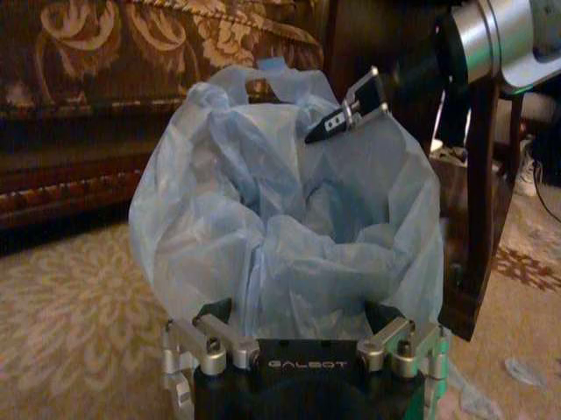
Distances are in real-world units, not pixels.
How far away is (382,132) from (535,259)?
95.0cm

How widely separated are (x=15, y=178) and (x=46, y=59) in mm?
205

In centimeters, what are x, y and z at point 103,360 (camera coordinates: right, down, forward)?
(-29.8, 18.2, 46.8)

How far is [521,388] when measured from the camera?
1.646 ft

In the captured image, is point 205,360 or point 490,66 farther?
point 490,66

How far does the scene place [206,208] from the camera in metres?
0.22

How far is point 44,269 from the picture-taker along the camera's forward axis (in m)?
0.62

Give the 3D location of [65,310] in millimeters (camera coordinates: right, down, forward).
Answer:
(-418, 138, 541)

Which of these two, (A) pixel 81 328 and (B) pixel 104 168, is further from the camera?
(B) pixel 104 168

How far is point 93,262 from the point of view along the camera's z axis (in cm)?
66.0

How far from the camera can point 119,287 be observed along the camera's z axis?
60.8 cm

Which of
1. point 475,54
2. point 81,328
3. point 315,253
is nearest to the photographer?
point 315,253

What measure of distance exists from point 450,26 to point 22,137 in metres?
0.76

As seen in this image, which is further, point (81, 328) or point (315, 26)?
point (315, 26)

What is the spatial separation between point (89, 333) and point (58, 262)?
23.0 centimetres

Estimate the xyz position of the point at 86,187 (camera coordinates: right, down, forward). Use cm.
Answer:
(-46.9, -4.6, 67.2)

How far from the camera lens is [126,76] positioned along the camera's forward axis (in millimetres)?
613

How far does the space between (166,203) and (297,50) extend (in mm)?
963

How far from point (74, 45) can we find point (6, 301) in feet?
1.26

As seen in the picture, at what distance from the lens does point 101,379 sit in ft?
1.45

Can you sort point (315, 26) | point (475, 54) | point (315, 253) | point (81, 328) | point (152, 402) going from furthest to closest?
point (315, 26)
point (81, 328)
point (152, 402)
point (475, 54)
point (315, 253)

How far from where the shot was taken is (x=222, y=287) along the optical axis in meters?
0.21

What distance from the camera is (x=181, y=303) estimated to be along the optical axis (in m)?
0.21
